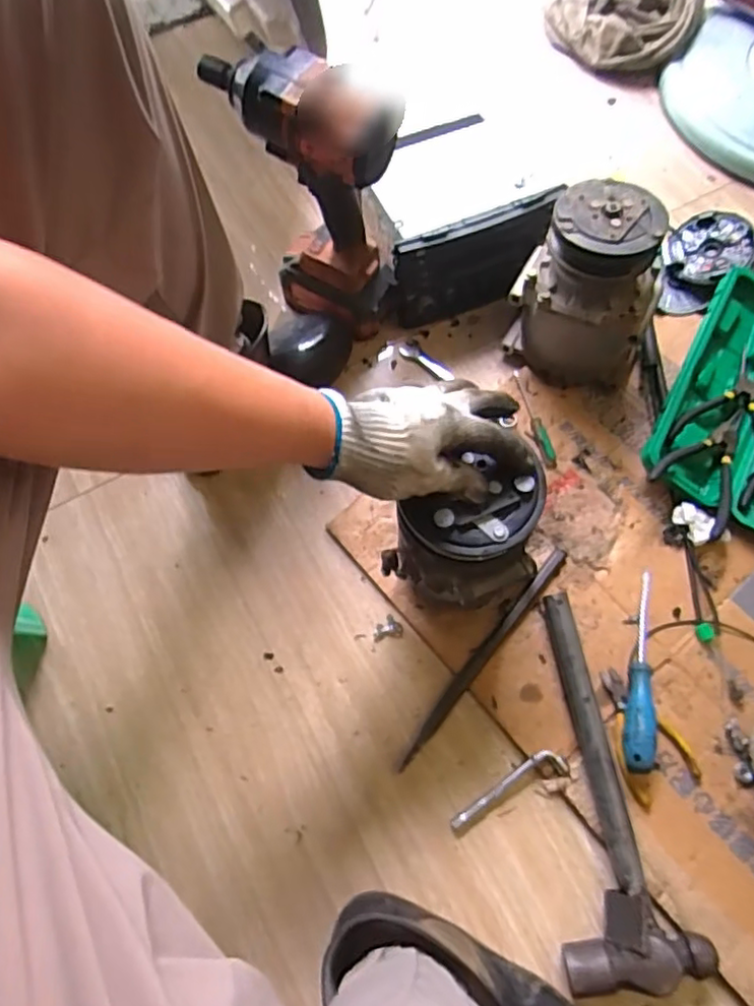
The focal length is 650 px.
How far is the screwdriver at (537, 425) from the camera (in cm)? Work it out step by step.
Edges: (513, 374), (555, 468)
Physical span parallel to the image plane ≈ 11.7 cm
Span in the image = √((555 − 513)² + (468 − 374)²) = 103 px
Depth = focal length × physical span ÷ span in the image = 650 × 11.7 ÷ 103 = 73.8 cm
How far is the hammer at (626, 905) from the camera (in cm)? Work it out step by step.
Edges: (542, 597), (702, 979)
Physical span parallel to the image plane ≈ 37.1 cm
Span in the image = √((702 − 542)² + (979 − 597)²) = 414 px
Depth = focal length × physical span ÷ span in the image = 650 × 37.1 ÷ 414 = 58.2 cm
